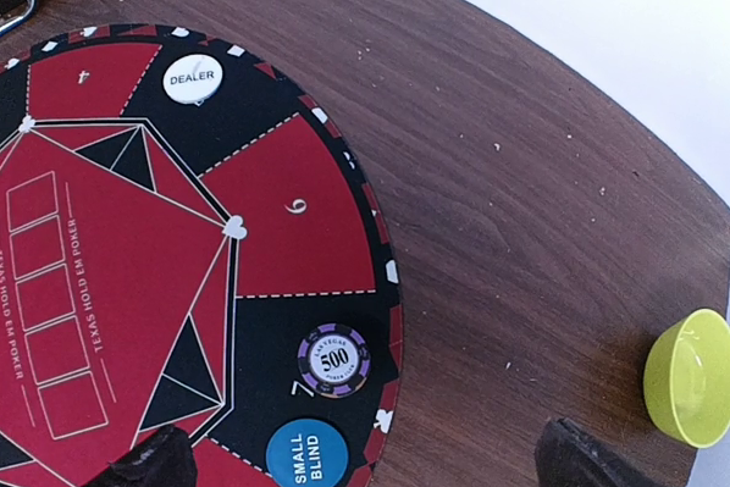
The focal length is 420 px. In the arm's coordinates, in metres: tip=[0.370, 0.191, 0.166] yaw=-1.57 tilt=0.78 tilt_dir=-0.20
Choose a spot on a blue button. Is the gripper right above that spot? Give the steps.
Blue button: pixel (307, 450)
Going straight down, the gripper lands at: (318, 410)
Error right in the picture ≈ -0.007 m
Error up in the picture ≈ -0.025 m
Picture right, in the arm's axes = (cos(yaw), sin(yaw)) = (cos(-1.57), sin(-1.57)) = (0.001, -1.000)
Picture up, in the arm's axes = (-sin(yaw), cos(yaw)) = (1.000, 0.001)
Move = error right × picture right + error up × picture up = -0.007 × (0.001, -1.000) + (-0.025) × (1.000, 0.001) = (-0.025, 0.007) m
Goal = tip + move = (0.370, 0.191) + (-0.025, 0.007) = (0.345, 0.198) m
Length of the move = √((-0.025)² + 0.007²) = 0.026 m
Lined up (within 0.02 m)? 0.026 ≥ 0.02, so no
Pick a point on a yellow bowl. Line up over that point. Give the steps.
Yellow bowl: pixel (693, 369)
Going straight down, the gripper lands at: (318, 410)
Error right in the picture ≈ 0.328 m
Error up in the picture ≈ -0.007 m, after correcting for the viewing angle (in raw pixels, the point is above the landing spot)
Picture right, in the arm's axes = (cos(yaw), sin(yaw)) = (cos(-1.57), sin(-1.57)) = (0.001, -1.000)
Picture up, in the arm's axes = (-sin(yaw), cos(yaw)) = (1.000, 0.001)
Move = error right × picture right + error up × picture up = 0.328 × (0.001, -1.000) + (-0.007) × (1.000, 0.001) = (-0.007, -0.328) m
Goal = tip + move = (0.370, 0.191) + (-0.007, -0.328) = (0.363, -0.137) m
Length of the move = √((-0.007)² + (-0.328)²) = 0.328 m
Lined up to begin with (within 0.02 m)? 0.328 ≥ 0.02, so no
